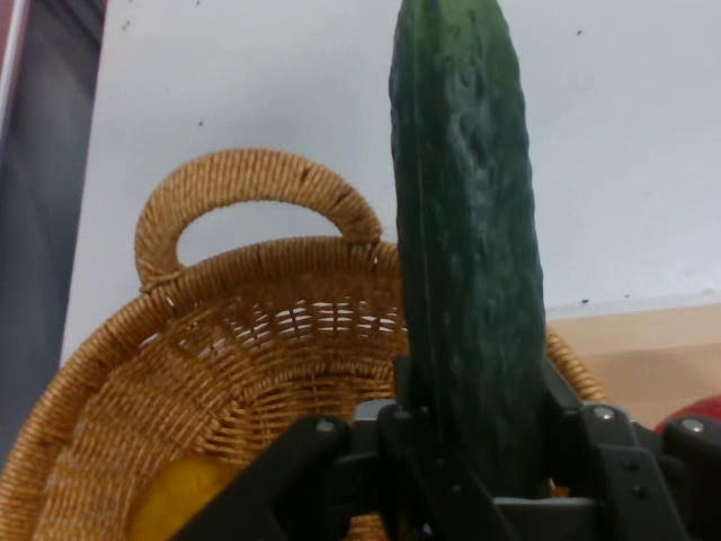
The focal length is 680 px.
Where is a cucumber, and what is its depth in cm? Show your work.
Location: (468, 249)
Endpoints: (400, 255), (536, 241)
Size in pixels = sqrt((536 - 400)**2 + (255 - 241)**2) = 137 px
Physical size ~ 2.9 cm
Distance = focal length * physical size / size in pixels = 680 * 2.9 / 137 = 14.4 cm
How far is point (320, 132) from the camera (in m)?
0.414
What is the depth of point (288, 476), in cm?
11.3
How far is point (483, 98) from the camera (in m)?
0.135
